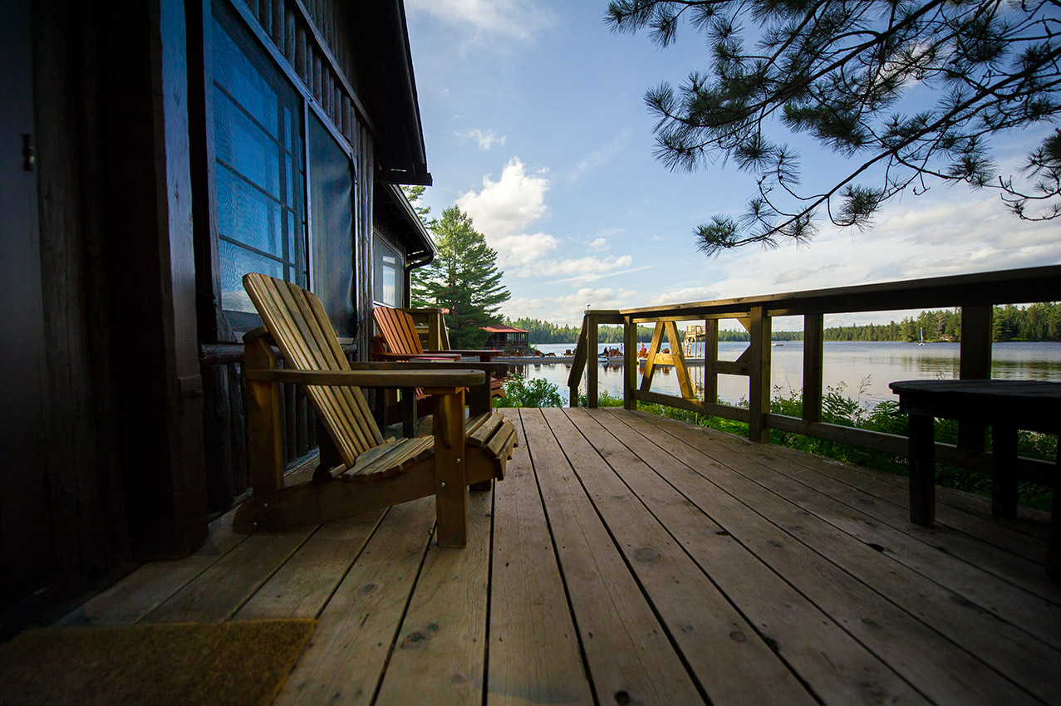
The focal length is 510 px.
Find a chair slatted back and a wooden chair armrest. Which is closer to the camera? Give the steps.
Chair slatted back: at (315, 353), depth: about 164.7 cm
Wooden chair armrest: at (374, 377), depth: about 139.3 cm
Depths: 139.3 < 164.7
Closer to the camera: wooden chair armrest
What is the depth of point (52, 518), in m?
1.176
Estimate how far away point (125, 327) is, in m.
1.320
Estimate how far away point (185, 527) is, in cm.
138.6
